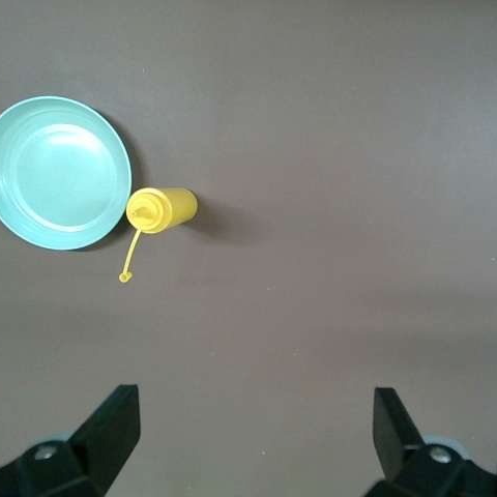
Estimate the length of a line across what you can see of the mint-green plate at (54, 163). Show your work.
True span ≈ 19.9 cm
Opposite edges: (55, 96), (55, 249)
Apparent span = 249 - 96 = 153 px
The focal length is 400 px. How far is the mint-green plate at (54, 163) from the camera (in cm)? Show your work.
Distance from the camera = focal length × true span / apparent span = 400 × 19.9 / 153 = 52.0 cm
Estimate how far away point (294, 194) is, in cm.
55.0
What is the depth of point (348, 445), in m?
0.616
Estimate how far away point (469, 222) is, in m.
0.558
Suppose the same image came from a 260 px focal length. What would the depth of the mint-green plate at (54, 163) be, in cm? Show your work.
Distance from the camera = focal length × true span / apparent span = 260 × 19.9 / 153 = 33.8 cm
